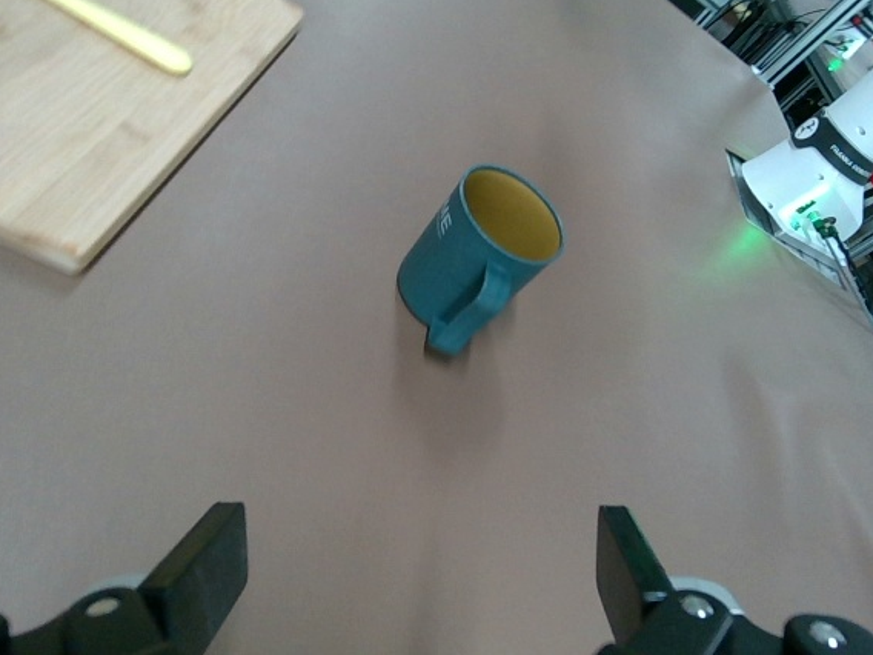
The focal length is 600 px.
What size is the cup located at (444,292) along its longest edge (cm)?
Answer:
12.0 centimetres
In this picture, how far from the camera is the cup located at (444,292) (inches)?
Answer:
15.3 inches
